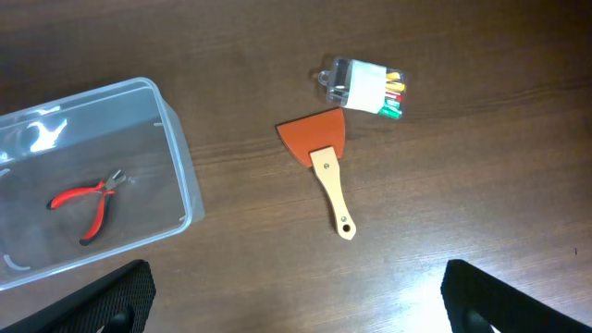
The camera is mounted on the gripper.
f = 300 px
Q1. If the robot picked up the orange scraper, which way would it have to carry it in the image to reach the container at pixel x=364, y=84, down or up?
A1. up

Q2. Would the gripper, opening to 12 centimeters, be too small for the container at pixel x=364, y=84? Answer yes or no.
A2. No.

